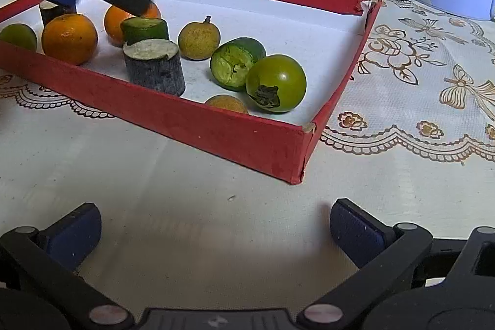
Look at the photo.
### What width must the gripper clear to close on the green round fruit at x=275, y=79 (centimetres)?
3.3 cm

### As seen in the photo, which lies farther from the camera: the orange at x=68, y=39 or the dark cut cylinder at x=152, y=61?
the orange

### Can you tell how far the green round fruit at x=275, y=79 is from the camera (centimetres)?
19.6 cm

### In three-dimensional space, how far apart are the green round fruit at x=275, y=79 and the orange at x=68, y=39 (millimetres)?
152 mm

